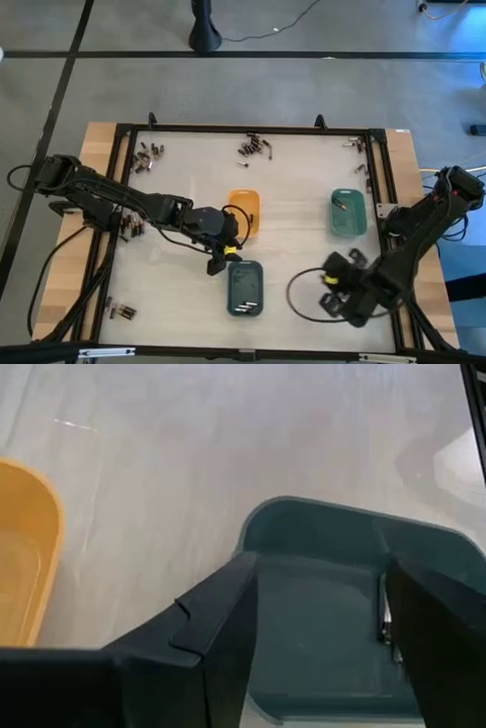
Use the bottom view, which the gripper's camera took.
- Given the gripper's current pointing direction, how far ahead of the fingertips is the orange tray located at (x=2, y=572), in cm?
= 8.1
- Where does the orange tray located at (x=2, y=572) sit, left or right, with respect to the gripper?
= left
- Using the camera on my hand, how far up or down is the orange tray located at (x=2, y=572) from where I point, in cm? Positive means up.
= -4.8
